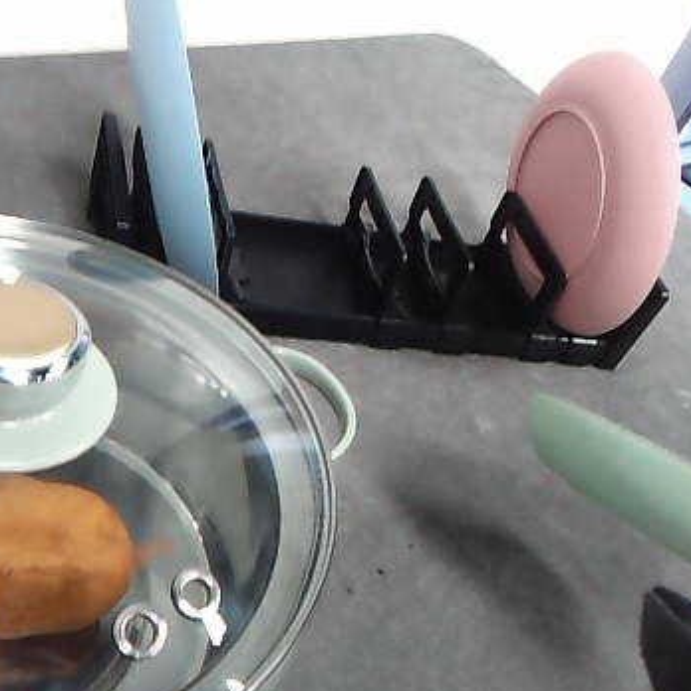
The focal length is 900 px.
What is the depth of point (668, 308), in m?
0.820
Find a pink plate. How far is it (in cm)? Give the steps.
Pixel: (598, 151)
Edge pixels: (593, 54), (593, 334)
Apparent size = 334 - 54 = 280 px
Physical size ≈ 19.1 cm
Distance from the camera = focal length * physical size / apparent size = 900 * 19.1 / 280 = 61.4 cm
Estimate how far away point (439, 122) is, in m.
0.941
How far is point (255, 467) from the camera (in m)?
0.375
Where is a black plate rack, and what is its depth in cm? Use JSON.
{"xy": [364, 280], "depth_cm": 67.0}
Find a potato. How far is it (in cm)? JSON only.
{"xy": [54, 549], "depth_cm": 33.6}
